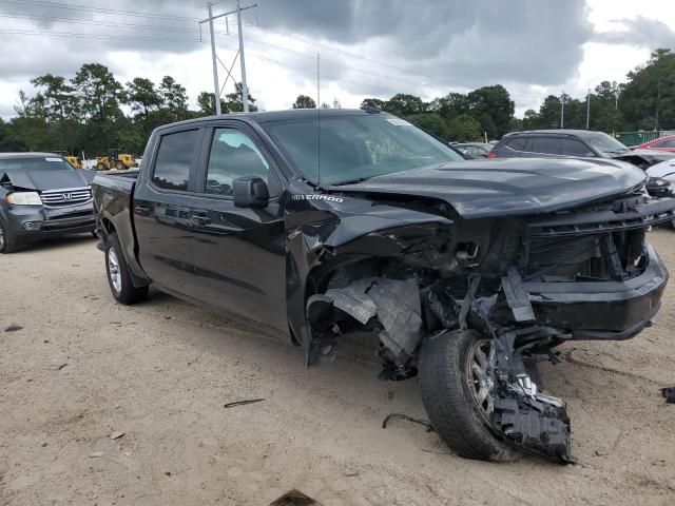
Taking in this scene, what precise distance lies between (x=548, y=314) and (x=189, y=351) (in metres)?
3.02

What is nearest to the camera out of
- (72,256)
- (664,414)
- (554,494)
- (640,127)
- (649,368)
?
(554,494)

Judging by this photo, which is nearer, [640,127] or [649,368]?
[649,368]

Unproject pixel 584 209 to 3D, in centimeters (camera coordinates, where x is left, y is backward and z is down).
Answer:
(-129, -295, -23)

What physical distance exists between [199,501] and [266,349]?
1.98 meters

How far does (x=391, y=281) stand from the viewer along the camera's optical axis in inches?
124

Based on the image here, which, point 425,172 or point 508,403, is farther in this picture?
point 425,172

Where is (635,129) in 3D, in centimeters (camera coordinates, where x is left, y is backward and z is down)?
(-3588, -6825, -1492)

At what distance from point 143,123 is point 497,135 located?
44160mm

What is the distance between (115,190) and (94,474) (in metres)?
3.41

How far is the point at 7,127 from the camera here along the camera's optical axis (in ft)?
259

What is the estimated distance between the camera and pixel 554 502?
2.57 meters

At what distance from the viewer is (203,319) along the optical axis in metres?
5.57

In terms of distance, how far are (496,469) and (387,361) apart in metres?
0.80

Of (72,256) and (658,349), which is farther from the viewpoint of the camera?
(72,256)

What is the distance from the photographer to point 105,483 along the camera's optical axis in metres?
2.94

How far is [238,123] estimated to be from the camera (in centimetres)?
412

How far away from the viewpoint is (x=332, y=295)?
3086 mm

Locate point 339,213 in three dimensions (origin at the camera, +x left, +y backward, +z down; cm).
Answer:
(-1, -306, -21)

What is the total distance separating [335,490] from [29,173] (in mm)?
10017

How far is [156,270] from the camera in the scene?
5121mm

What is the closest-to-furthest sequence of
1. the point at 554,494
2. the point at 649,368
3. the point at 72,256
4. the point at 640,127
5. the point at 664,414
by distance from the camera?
the point at 554,494 < the point at 664,414 < the point at 649,368 < the point at 72,256 < the point at 640,127

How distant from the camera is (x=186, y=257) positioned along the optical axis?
4551 mm
